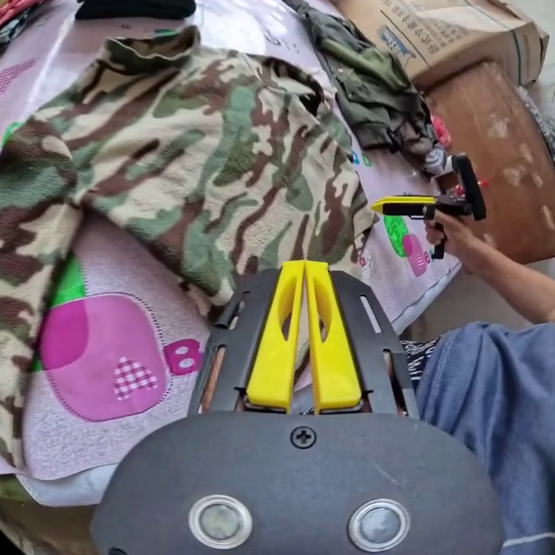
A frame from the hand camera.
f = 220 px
The nearer to the camera, of the surface at (491, 236) and the surface at (340, 431), is the surface at (340, 431).
The distance between the camera and the surface at (402, 135) comes out to 564 millimeters.
Along the camera's viewing axis, the surface at (442, 149) is 697 millimeters out.
Measured point to point, the surface at (340, 431) and the surface at (442, 149) are 1103 millimeters apart.
